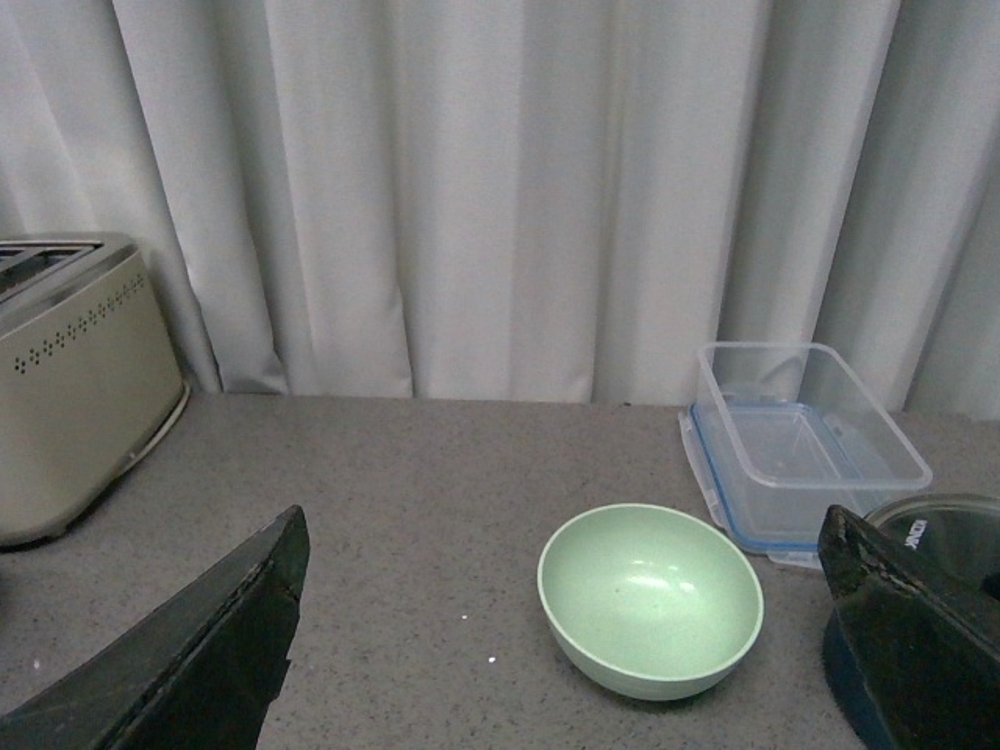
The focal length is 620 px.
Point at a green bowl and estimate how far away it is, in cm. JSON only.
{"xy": [649, 599], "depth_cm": 42.9}
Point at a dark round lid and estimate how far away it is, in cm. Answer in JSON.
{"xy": [955, 539], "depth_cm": 39.4}
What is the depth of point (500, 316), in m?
0.619
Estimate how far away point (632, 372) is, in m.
0.656
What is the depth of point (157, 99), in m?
0.517
